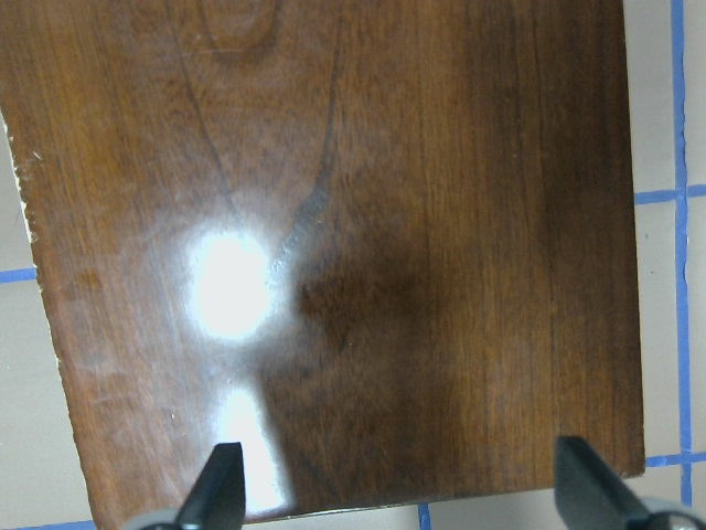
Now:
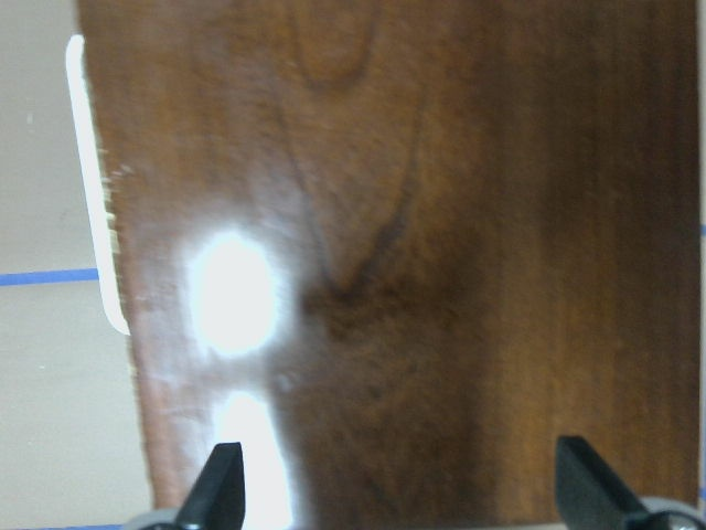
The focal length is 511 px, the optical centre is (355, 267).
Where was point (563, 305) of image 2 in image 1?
[493, 272]
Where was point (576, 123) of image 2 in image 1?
[495, 83]
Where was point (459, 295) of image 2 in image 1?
[387, 267]
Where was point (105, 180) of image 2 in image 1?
[16, 168]
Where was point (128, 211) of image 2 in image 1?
[41, 199]
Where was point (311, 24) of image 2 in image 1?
out of view
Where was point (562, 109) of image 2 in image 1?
[480, 70]
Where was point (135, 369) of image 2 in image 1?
[60, 360]
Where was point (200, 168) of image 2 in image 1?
[112, 150]
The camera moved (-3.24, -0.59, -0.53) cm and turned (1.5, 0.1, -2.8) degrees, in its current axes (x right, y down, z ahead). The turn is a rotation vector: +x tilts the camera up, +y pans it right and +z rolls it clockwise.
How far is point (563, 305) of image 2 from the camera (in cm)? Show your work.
Same point in image 1: (493, 272)
Lens distortion: small
With the camera's turn undone = (493, 272) rotated by (-1.5, -0.1, 2.8) degrees = (491, 292)
Shift in x = 491 - 563 = -72 px
Pixels from centre = 491 - 355 = 136 px
Depth = (focal length * move right - pixels from centre * move ahead) / shift = (511 * (-3.24) - 136 * (-0.53)) / (-72) = (-1655.64 - (-72.08)) / (-72) = -1583.56 / (-72) = 22.0 cm
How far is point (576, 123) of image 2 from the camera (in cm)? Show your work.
Same point in image 1: (495, 83)
Lens distortion: small
With the camera's turn undone = (495, 83) rotated by (-1.5, -0.1, 2.8) degrees = (501, 105)
Shift in x = 501 - 576 = -75 px
Pixels from centre = 501 - 355 = 146 px
Depth = (focal length * move right - pixels from centre * move ahead) / shift = (511 * (-3.24) - 146 * (-0.53)) / (-75) = (-1655.64 - (-77.38)) / (-75) = -1578.26 / (-75) = 21.0 cm
